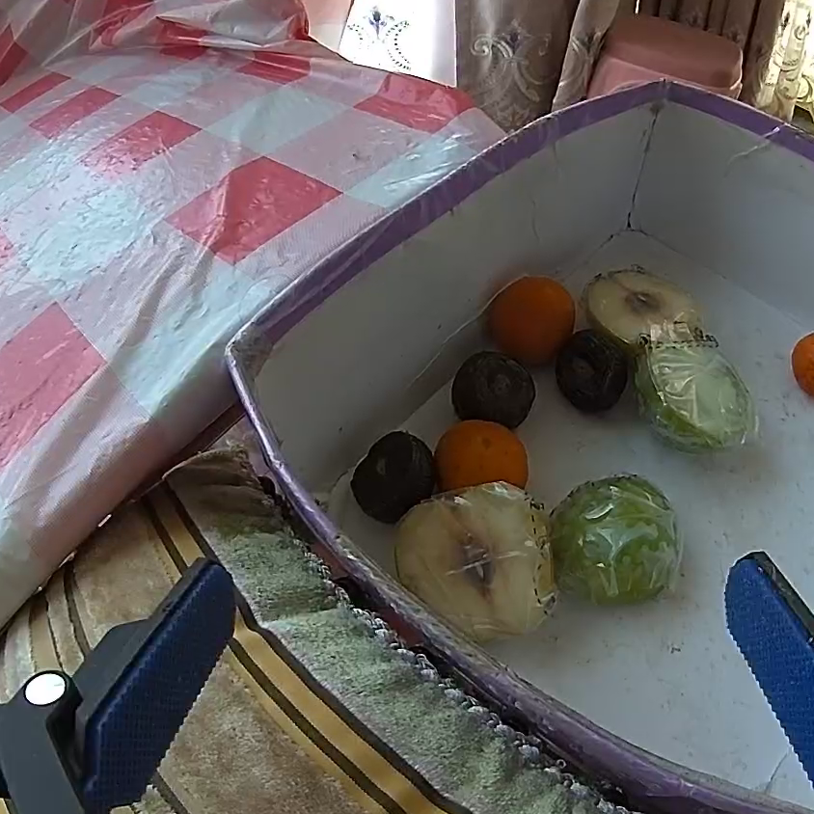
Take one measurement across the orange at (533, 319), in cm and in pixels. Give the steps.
Physical size ≈ 4.1 cm
Opposite edges: (498, 294), (564, 341)
Size in the image = √((564 - 498)² + (341 - 294)²) = 81 px
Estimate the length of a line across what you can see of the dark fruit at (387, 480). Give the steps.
Physical size ≈ 3.9 cm
Opposite edges: (358, 504), (428, 448)
Size in the image = √((428 - 358)² + (504 - 448)²) = 90 px
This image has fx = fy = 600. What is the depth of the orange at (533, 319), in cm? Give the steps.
Depth = focal length · physical size / size in the image = 600 · 4.1 / 81 = 30.4 cm
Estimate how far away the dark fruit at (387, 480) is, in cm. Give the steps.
Depth = focal length · physical size / size in the image = 600 · 3.9 / 90 = 26.0 cm
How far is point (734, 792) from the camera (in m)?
0.10
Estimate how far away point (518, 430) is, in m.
0.29
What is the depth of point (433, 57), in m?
1.04
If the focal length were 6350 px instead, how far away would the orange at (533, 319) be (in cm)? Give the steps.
Depth = focal length · physical size / size in the image = 6350 · 4.1 / 81 = 321.4 cm
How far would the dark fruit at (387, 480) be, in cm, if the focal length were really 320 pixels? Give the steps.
Depth = focal length · physical size / size in the image = 320 · 3.9 / 90 = 13.9 cm
